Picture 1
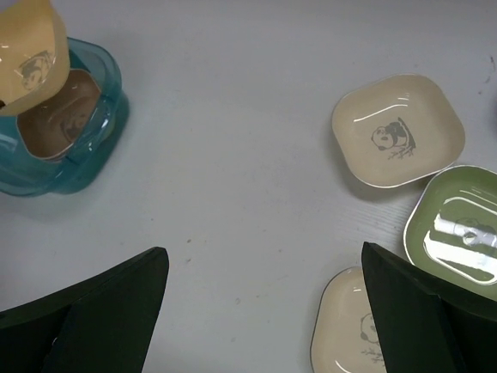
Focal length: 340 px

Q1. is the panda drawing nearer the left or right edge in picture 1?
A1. right

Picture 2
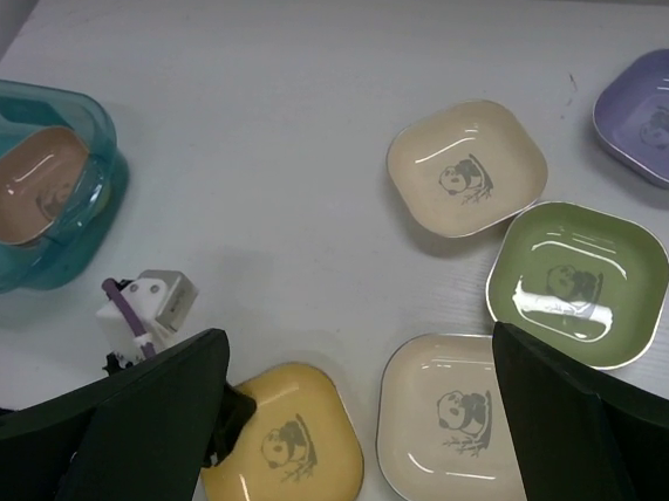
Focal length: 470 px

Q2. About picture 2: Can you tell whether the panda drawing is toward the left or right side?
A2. right

